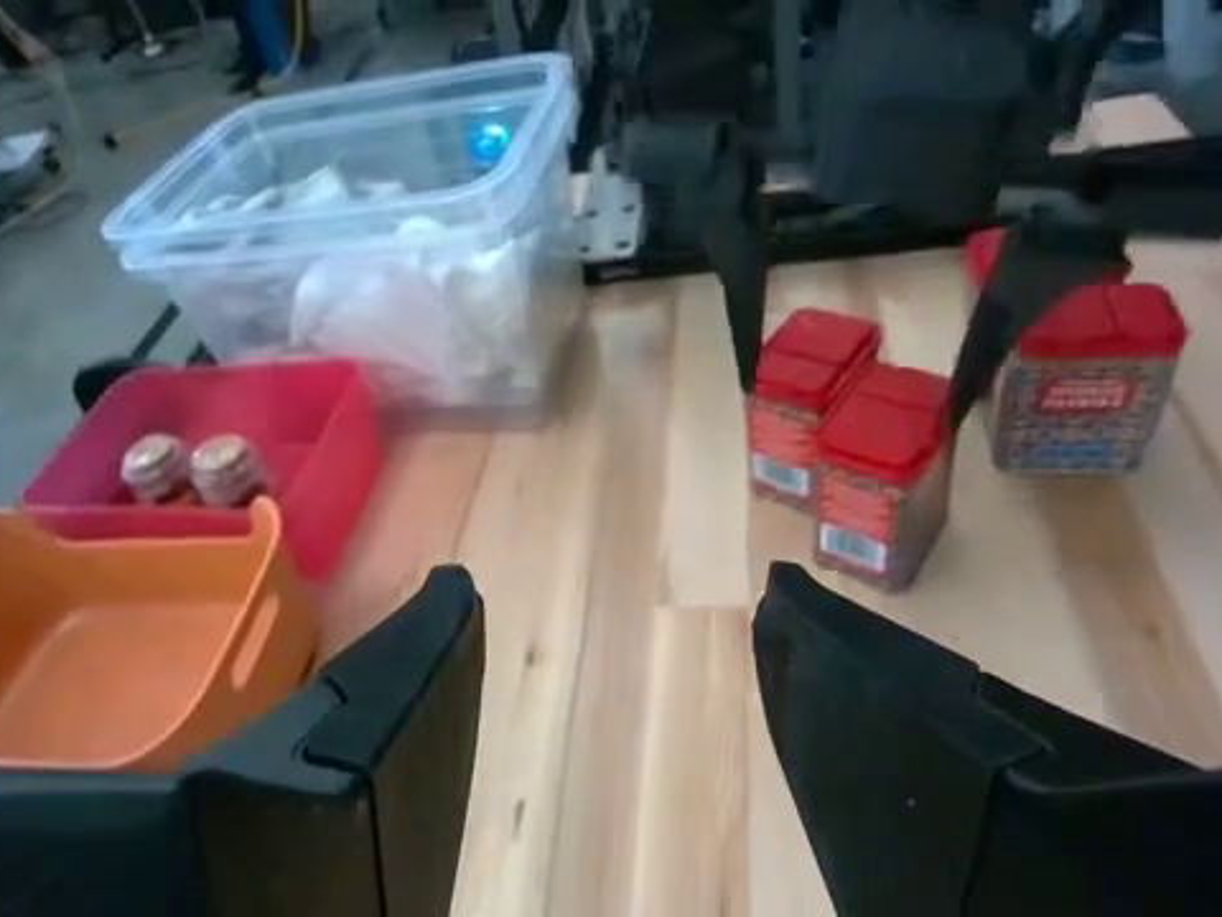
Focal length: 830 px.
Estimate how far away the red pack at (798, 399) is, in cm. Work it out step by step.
Real size ~ 9.7 cm
Edge pixels: (759, 493), (835, 314)
Size in the image = sqrt((835 - 759)**2 + (493 - 314)**2) = 194 px
Depth = focal length * real size / size in the image = 830 * 9.7 / 194 = 41.5 cm
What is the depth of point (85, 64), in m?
5.41
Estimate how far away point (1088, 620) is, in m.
0.35
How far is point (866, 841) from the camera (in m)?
0.08
